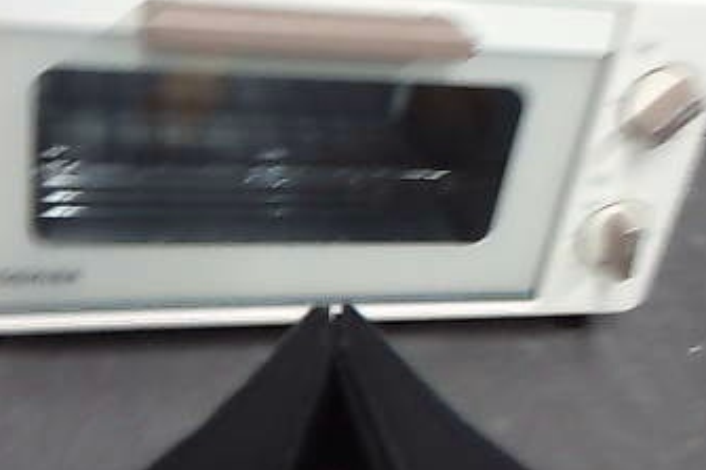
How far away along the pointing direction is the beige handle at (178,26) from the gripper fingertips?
24.4 centimetres.

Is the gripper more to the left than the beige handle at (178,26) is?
No

